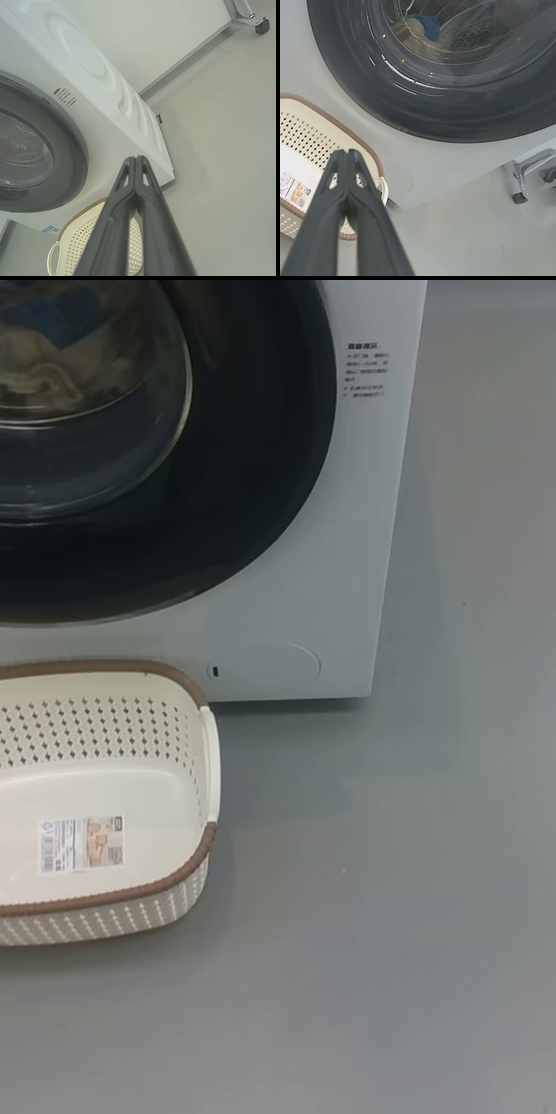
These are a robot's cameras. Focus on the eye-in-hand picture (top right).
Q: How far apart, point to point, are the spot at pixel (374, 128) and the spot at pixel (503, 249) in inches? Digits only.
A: 28.1
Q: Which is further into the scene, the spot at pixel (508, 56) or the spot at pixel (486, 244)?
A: spot at pixel (486, 244)
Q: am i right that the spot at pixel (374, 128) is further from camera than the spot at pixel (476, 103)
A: yep
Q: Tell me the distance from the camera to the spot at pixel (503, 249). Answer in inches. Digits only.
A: 39.6
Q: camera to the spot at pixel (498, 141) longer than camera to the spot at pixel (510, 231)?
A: nope
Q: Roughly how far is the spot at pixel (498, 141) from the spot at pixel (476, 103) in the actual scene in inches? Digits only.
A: 3.9
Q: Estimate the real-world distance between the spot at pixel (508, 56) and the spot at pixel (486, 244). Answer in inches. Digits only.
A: 26.8
